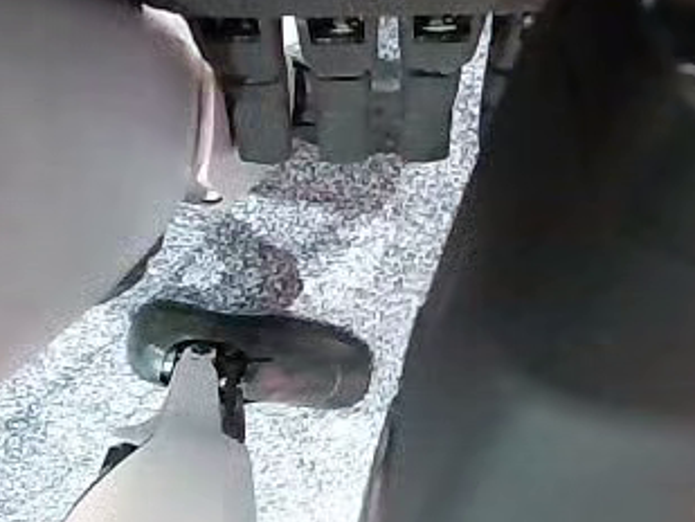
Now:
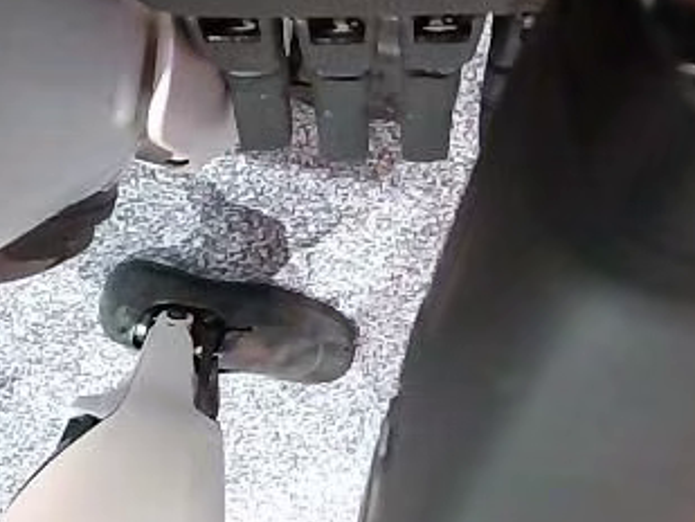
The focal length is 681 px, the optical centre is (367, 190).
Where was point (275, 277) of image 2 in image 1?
[290, 308]
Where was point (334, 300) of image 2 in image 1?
[347, 327]
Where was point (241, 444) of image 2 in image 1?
[267, 473]
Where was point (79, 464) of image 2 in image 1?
[122, 486]
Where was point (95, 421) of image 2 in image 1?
[133, 448]
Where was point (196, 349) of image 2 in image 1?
[221, 381]
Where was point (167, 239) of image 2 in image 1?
[187, 279]
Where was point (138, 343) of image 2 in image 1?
[165, 379]
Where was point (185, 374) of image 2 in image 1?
[212, 403]
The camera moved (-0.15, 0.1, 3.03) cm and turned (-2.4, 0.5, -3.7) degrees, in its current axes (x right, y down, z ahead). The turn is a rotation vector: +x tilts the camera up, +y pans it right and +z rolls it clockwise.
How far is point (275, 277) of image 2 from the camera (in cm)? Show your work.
Same point in image 1: (290, 308)
Lens distortion: small
Without the rotation = (290, 308) rotated by (2.4, -0.5, 3.7) degrees = (278, 274)
Parallax in x = 278 - 275 = 3 px, too small to triangulate
Depth by eye ≈ 55.5 cm
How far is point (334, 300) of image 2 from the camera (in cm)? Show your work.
Same point in image 1: (347, 327)
Lens distortion: small
Without the rotation = (347, 327) rotated by (2.4, -0.5, 3.7) degrees = (333, 296)
Parallax in y = 296 - 300 = -4 px, too small to triangulate
Depth by eye ≈ 56.3 cm
